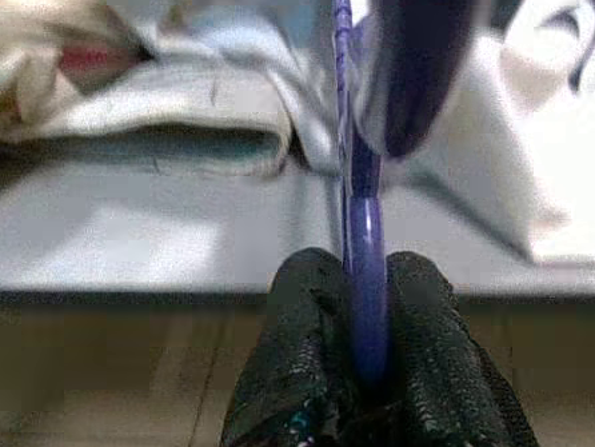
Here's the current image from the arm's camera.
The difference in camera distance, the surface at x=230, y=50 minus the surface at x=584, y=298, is 5 cm.
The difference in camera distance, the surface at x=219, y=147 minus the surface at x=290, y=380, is 16 cm.
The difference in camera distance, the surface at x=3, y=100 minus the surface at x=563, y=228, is 6 cm.
